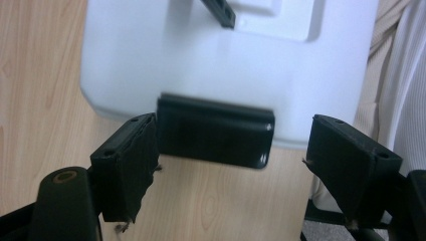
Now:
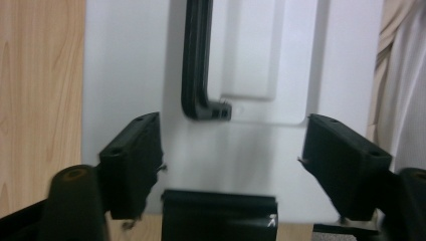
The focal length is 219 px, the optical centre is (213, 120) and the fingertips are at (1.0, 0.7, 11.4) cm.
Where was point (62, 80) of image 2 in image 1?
[70, 28]
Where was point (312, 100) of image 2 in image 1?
[316, 18]
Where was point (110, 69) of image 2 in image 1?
out of view
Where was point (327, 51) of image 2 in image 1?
out of view
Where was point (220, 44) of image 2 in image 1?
out of view
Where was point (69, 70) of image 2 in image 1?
[78, 18]
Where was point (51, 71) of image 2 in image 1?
[60, 18]
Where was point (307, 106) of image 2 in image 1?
[311, 25]
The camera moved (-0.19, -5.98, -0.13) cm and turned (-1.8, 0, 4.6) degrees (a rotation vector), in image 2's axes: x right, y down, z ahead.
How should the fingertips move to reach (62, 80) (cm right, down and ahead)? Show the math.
Match in image 1: (70, 28)
Lens distortion: small
With the camera's turn undone = (70, 28) rotated by (1.8, 0, -4.6) degrees = (61, 32)
Shift in y = 32 - 80 = -48 px
Pixels from centre = 32 - 120 = -88 px
Depth = (focal length * move down - pixels from centre * move ahead) / shift = (219 * (-5.98) - (-88) * (-0.13)) / (-48) = (-1309.62 - 11.44) / (-48) = -1321.06 / (-48) = 27.5 cm
Right of the camera ≈ -19.1 cm
Down from the camera ≈ -5.1 cm
Offset = (right, down, depth) - fingertips = (-19.1, -5.1, 27.5) - (1.0, 0.7, 11.4) = (-20.1, -5.8, 16.1) cm
Would the fingertips close on that exact spot? no
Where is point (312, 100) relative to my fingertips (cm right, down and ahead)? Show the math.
Match in image 1: (316, 18)
Lens distortion: small
With the camera's turn undone = (316, 18) rotated by (1.8, 0, -4.6) degrees = (309, 1)
Shift in y = 1 - 100 = -99 px
Pixels from centre = 1 - 120 = -119 px
Depth = (focal length * move down - pixels from centre * move ahead) / shift = (219 * (-5.98) - (-119) * (-0.13)) / (-99) = (-1309.62 - 15.47) / (-99) = -1325.09 / (-99) = 13.4 cm
Right of the camera = (x - centre x) * depth / focal length = (312 - 213) * 13.4 / 219 = 6.1 cm
Down from the camera = (y - centre y) * depth / focal length = (100 - 120) * 13.4 / 219 = -1.2 cm
Offset = (right, down, depth) - fingertips = (6.1, -1.2, 13.4) - (1.0, 0.7, 11.4) = (5.1, -1.9, 2.0) cm
Would the fingertips close on that exact spot? no
